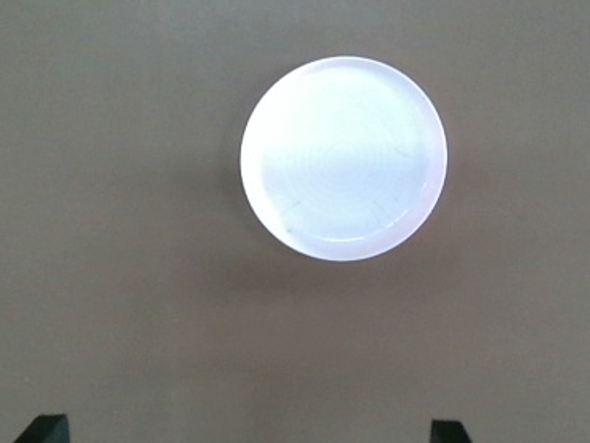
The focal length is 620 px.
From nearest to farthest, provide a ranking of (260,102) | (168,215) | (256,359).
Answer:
1. (260,102)
2. (168,215)
3. (256,359)

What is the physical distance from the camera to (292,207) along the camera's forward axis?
575 millimetres

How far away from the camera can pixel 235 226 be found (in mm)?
581

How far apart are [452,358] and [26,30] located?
506 millimetres

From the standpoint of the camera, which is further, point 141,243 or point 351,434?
point 351,434

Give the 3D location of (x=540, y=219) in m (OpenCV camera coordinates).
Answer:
(0.234, -0.002, 0.584)

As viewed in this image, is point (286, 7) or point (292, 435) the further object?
point (292, 435)

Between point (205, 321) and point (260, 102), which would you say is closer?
point (260, 102)

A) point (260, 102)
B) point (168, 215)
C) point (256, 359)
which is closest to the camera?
point (260, 102)

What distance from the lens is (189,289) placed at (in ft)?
1.96

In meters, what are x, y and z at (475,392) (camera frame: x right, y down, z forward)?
(0.184, 0.175, 0.628)

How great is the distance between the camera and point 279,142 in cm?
56.0

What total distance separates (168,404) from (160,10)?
38.2cm

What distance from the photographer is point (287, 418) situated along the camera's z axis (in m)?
0.63

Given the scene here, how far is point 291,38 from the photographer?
54.0 cm

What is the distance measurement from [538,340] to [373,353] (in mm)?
166

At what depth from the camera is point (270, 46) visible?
542 mm

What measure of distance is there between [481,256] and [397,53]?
0.686 ft

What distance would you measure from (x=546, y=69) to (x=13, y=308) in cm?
55.1

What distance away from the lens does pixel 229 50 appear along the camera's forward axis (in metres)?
0.54

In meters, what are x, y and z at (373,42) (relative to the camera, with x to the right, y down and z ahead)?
(0.070, -0.159, 0.541)

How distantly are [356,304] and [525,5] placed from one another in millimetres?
314

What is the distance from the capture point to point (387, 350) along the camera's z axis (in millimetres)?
615
